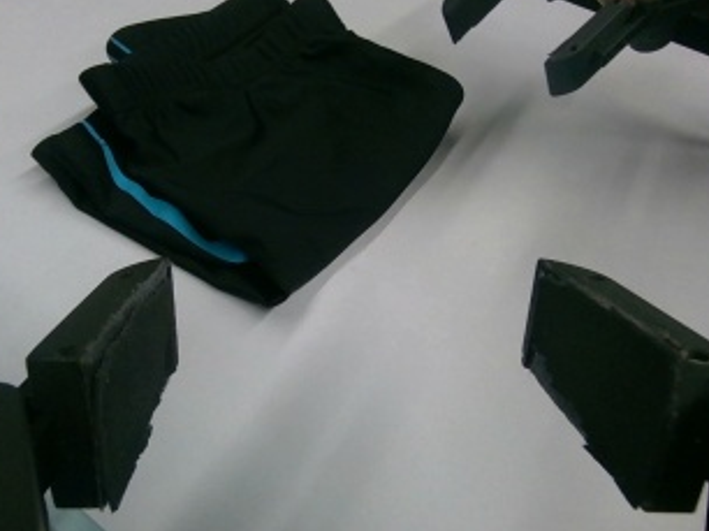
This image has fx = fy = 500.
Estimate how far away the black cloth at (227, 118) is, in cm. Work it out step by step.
Real size ≈ 16.2 cm
Edge pixels: (130, 56), (379, 216)
Size in pixels = √((379 - 130)² + (216 - 56)²) = 296 px
Depth = focal length · real size / size in pixels = 500 · 16.2 / 296 = 27.4 cm
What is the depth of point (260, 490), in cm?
18.0
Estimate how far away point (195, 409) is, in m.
0.195
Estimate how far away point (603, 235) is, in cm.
29.8
